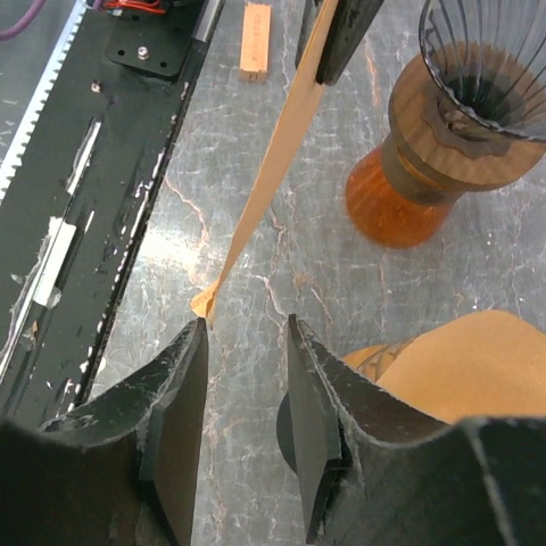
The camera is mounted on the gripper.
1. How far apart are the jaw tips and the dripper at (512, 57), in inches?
10.2 inches
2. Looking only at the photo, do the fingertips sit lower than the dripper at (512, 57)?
yes
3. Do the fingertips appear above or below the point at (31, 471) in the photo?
above
